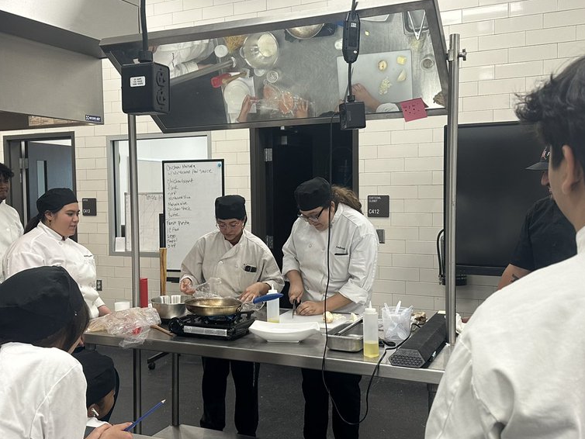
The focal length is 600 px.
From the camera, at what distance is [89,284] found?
355 centimetres

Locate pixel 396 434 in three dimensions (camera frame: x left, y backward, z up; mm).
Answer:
(-652, -3862, -1363)

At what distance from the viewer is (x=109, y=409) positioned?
128 inches

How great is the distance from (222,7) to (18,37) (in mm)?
3003

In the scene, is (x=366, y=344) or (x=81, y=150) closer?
(x=366, y=344)

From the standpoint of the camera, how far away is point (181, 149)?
5563mm

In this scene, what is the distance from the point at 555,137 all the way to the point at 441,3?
3.92 metres

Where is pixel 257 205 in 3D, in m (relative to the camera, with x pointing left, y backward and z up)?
(0.31, -5.21, 0.12)

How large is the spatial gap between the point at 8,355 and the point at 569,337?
1.10 metres

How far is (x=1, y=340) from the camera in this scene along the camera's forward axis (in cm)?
136

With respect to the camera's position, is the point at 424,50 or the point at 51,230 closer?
the point at 424,50

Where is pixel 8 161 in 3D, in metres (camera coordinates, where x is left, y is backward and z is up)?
(2.96, -6.17, 0.60)

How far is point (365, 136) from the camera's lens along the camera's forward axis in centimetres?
472

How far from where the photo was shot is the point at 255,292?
3.34 metres

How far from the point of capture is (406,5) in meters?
1.80

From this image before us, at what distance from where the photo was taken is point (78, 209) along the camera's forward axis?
353cm

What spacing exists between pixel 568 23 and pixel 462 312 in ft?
7.02

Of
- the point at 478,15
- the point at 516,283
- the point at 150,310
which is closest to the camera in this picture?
the point at 516,283

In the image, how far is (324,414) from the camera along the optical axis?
3.28 meters

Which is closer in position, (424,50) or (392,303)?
(424,50)

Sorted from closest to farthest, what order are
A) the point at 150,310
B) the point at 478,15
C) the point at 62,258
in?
the point at 150,310
the point at 62,258
the point at 478,15

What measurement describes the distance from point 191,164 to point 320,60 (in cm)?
299

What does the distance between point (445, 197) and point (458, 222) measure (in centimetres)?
197
